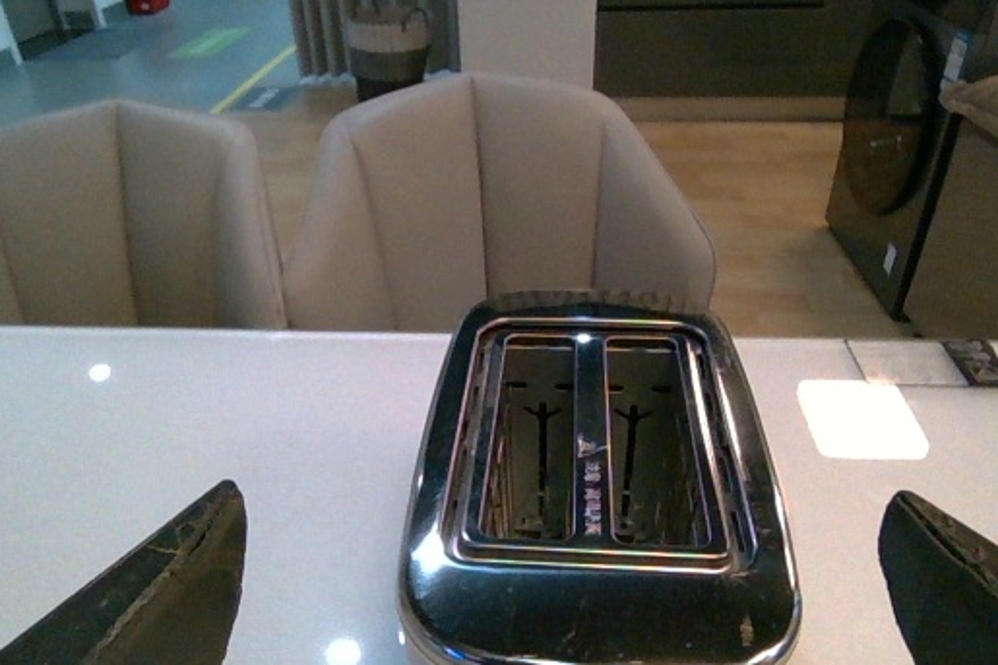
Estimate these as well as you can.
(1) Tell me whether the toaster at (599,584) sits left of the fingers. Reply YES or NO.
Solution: NO
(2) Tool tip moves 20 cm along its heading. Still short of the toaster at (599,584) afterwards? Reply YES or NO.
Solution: NO
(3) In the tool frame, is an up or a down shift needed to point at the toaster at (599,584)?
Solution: down
